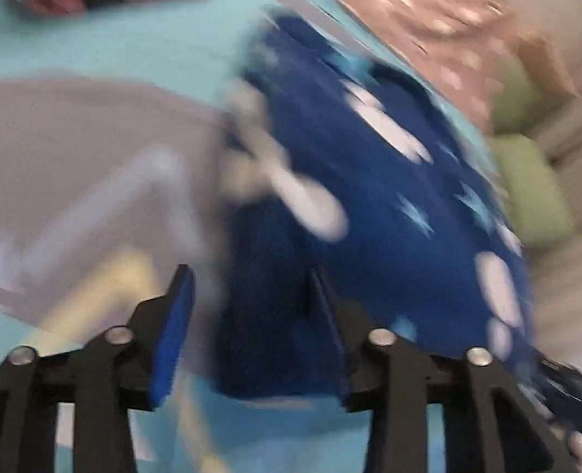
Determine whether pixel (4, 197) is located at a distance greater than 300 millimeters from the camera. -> no
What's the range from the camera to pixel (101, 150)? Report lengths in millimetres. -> 164
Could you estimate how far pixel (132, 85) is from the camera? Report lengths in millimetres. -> 194
